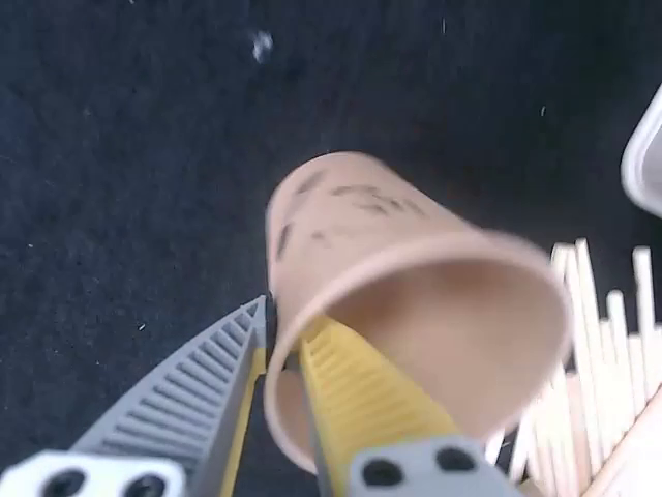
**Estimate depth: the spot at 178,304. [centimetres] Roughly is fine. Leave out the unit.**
19

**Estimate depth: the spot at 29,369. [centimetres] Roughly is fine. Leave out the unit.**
20

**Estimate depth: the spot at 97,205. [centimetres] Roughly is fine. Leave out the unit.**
18

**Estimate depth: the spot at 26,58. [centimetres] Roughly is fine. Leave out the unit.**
17

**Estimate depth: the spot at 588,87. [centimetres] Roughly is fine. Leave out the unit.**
17

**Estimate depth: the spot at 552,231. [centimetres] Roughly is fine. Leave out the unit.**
19

